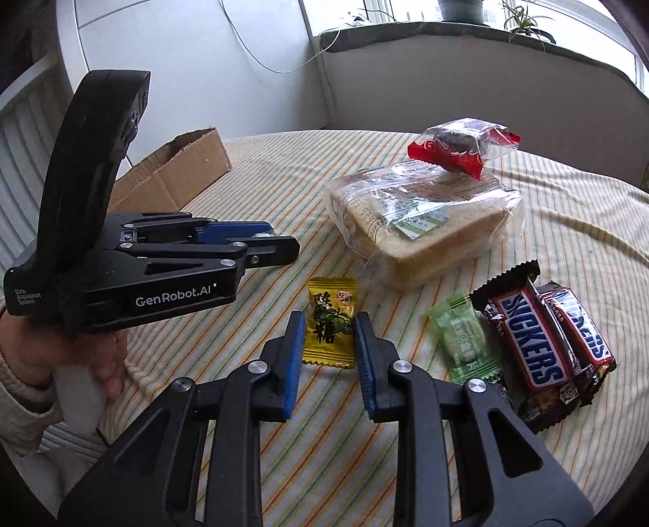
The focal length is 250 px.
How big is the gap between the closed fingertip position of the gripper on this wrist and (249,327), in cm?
4.6

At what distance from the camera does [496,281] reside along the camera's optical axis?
10.4 cm

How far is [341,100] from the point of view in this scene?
2.250 ft

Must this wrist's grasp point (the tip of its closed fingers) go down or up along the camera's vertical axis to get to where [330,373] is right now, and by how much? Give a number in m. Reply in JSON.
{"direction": "down", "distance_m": 0.019}

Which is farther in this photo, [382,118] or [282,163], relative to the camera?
[382,118]

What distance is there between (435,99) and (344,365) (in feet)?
2.281

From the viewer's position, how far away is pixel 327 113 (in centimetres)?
74.7

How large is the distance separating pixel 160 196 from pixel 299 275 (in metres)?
0.208

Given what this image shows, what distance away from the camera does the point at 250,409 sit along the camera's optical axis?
6.1 centimetres

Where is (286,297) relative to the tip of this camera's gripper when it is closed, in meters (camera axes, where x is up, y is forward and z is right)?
(0.012, 0.018, -0.025)

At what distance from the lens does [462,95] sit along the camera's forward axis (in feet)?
1.572

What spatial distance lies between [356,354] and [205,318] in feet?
0.335

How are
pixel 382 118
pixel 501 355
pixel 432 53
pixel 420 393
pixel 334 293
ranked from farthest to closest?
pixel 382 118 → pixel 432 53 → pixel 334 293 → pixel 501 355 → pixel 420 393

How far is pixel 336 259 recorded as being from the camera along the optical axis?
0.161 m

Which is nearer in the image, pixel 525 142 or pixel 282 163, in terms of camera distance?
pixel 282 163

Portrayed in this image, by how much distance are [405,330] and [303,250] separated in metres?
0.090

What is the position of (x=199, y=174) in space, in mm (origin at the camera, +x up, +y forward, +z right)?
(102, 274, -159)

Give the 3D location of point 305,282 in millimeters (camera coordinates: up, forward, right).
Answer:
(-16, 152, -13)

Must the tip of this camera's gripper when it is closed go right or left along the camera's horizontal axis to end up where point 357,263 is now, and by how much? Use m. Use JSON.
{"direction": "right", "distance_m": 0.019}

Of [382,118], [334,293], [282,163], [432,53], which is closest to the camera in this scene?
[334,293]

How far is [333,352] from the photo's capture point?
117 millimetres

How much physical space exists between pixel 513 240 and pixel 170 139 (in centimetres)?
52.4

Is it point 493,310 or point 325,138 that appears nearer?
point 493,310

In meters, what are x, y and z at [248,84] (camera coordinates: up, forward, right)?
(0.405, 0.468, -0.182)

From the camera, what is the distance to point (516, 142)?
0.412ft

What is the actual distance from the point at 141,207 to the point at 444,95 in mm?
701

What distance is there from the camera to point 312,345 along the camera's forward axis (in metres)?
0.120
